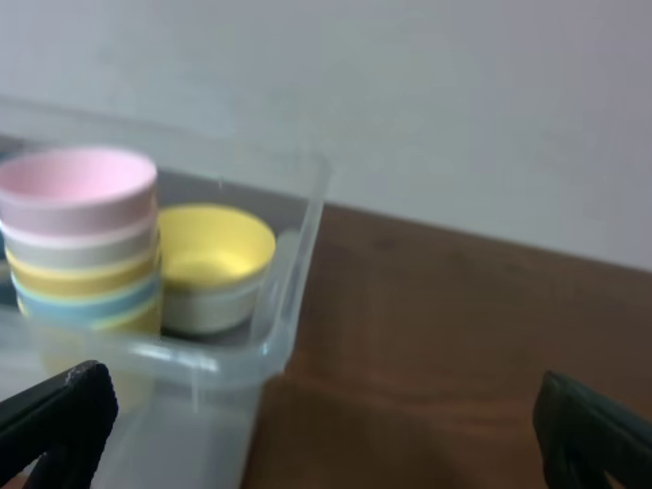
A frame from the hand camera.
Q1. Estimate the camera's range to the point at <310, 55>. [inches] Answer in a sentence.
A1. From the lens, the point at <310, 55> is about 20.9 inches away.

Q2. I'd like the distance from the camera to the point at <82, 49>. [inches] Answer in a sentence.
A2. From where the picture was taken, the point at <82, 49> is about 23.3 inches away.

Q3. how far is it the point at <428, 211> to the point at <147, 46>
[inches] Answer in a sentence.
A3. Going straight from the point at <428, 211> to the point at <147, 46> covers 16.9 inches.

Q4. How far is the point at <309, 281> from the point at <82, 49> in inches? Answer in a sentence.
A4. The point at <309, 281> and the point at <82, 49> are 18.2 inches apart.

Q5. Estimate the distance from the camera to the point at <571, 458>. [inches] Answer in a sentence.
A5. Judging by eye, the point at <571, 458> is 3.2 inches from the camera.

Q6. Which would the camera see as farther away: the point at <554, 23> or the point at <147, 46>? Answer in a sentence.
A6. Comparing the point at <147, 46> and the point at <554, 23>, the more distant object is the point at <147, 46>.

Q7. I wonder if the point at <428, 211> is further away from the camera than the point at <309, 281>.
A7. Yes

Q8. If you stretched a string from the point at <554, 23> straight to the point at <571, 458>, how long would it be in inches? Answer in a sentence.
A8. Taking depth into account, the point at <554, 23> and the point at <571, 458> are 20.1 inches apart.

